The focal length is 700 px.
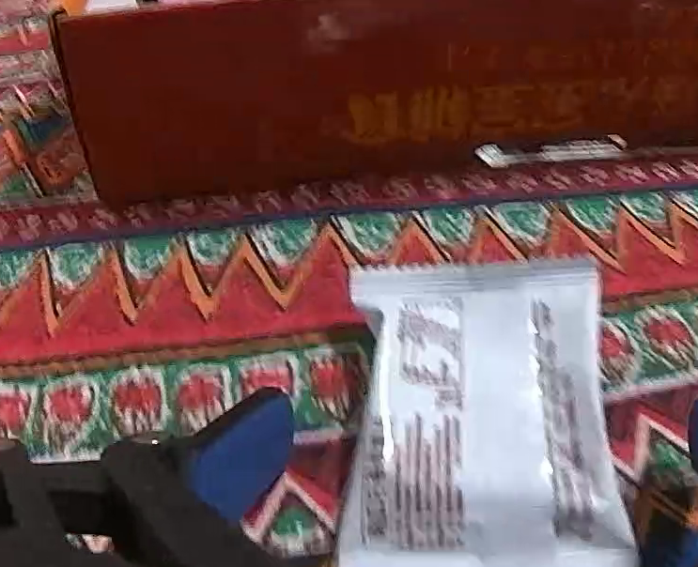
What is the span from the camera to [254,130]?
21.4 cm

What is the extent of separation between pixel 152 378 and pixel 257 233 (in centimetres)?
6.1

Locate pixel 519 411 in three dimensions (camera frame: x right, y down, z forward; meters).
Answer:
(0.036, 0.028, 0.146)

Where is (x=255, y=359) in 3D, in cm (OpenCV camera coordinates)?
(-2.4, 1.9, 18.0)

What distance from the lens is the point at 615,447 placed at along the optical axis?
0.155 meters

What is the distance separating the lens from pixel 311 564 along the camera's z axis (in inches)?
5.46

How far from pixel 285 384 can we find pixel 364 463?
0.037 m

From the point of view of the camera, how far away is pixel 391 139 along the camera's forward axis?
8.84 inches

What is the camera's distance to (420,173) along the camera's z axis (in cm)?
23.5

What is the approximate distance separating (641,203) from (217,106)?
14.2 cm

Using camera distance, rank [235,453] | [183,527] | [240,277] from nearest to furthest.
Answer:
[183,527], [235,453], [240,277]

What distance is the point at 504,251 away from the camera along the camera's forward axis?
20.6 centimetres

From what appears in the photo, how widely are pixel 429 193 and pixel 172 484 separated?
6.17 inches

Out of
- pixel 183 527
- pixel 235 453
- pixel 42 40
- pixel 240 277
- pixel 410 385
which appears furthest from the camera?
pixel 42 40

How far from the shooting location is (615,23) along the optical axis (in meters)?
0.201

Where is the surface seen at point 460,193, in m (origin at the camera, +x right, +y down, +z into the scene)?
(0.036, -0.029, 0.227)

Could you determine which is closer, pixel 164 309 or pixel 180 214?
pixel 164 309

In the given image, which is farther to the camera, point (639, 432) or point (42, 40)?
point (42, 40)

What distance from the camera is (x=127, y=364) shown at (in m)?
0.179

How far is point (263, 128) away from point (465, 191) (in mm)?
69

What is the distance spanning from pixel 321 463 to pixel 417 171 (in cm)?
11.5

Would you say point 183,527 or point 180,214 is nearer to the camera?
point 183,527

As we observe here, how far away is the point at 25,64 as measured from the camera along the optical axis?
313mm
